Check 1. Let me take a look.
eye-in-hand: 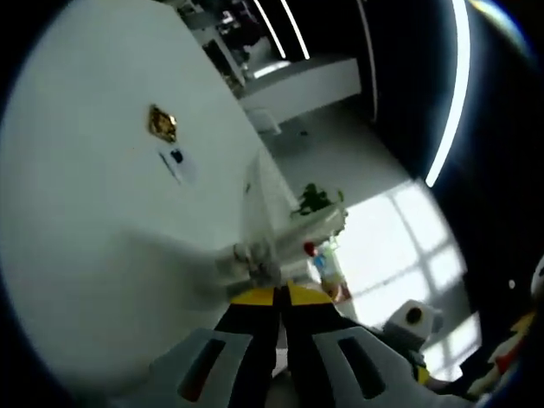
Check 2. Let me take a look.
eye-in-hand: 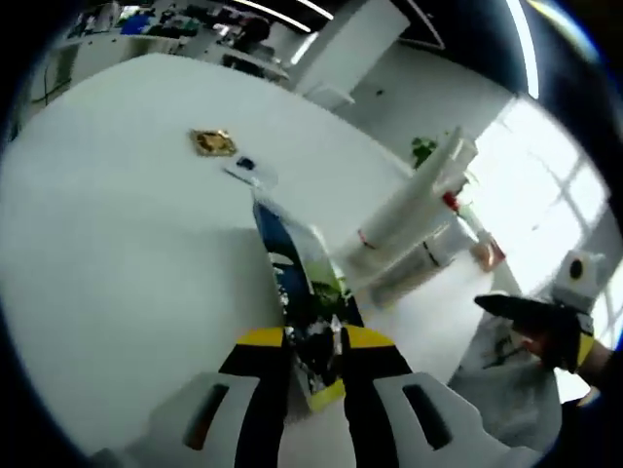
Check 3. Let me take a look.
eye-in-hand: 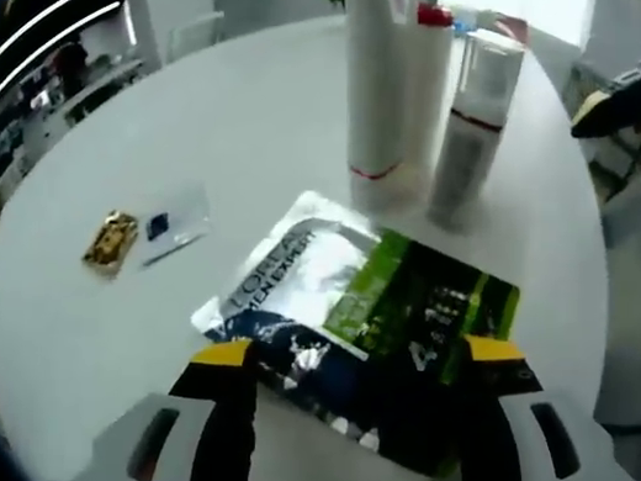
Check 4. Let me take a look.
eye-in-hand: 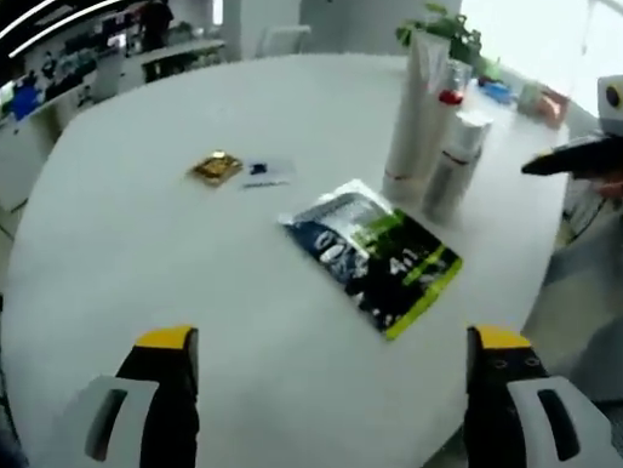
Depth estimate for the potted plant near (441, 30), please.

62.9 cm

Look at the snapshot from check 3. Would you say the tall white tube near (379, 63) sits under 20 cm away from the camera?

Yes

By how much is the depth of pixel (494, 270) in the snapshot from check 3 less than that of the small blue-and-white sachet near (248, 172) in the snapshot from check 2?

9.6 cm

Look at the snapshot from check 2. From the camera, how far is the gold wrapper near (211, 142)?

23.0 cm

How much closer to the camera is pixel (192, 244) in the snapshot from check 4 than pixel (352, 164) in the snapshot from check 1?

253.2 cm

